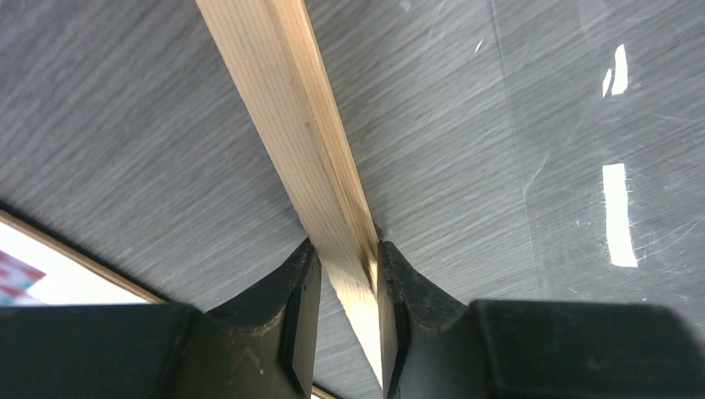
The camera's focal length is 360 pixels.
Input: Check whether pixel <161, 186> lies at a greater depth than pixel <332, 312>.
Output: no
Input: how far away is pixel <288, 211> from the camera in this shot
Measure in centimetres. A rough figure will do. Spell it out.
Output: fourteen centimetres
Input: Roughly how far is pixel <161, 186> from pixel <631, 125> in the actual scene in centimetres? A rough figure will do. Spell it out.
Output: seventeen centimetres
Input: Distance from camera: which is greater, pixel <466, 279> or pixel <686, 150>?
Output: pixel <466, 279>
Input: how about pixel <631, 125>, is it farther than 5.6 centimetres from the camera
Output: yes
Input: Is pixel <446, 205> less than 30 centimetres from the camera?
Output: yes
Input: How much distance lies between pixel <288, 211> and pixel <686, 150>, point to point in centimetres? A rough figure will do. Spell it out.
Output: fifteen centimetres
